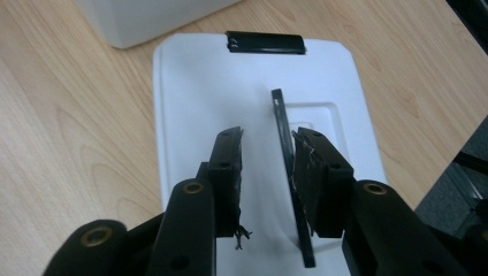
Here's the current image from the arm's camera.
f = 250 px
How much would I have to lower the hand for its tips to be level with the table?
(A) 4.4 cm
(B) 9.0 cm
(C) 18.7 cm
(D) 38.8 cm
B
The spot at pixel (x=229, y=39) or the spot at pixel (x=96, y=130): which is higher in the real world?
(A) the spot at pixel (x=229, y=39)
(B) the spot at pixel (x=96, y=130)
A
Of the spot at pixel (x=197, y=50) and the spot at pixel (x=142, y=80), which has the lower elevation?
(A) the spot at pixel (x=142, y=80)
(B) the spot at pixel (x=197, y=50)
A
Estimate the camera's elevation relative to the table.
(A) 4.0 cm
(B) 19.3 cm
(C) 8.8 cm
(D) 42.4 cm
B
